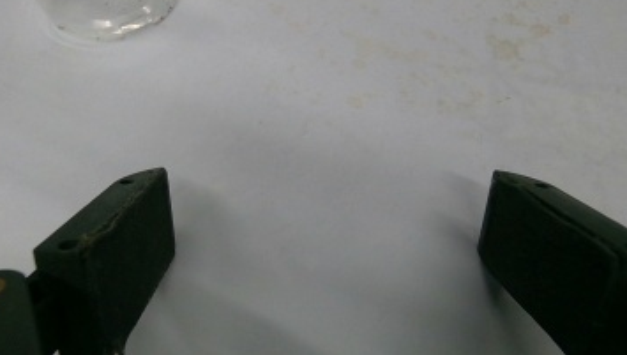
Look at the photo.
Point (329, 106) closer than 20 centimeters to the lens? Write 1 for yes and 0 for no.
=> 1
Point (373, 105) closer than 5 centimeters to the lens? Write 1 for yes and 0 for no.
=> 0
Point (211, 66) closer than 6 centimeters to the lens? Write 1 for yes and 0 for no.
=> 0
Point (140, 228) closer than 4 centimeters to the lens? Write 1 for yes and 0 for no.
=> 0
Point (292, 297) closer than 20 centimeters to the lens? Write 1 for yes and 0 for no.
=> 1
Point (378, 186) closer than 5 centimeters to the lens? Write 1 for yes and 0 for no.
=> 0
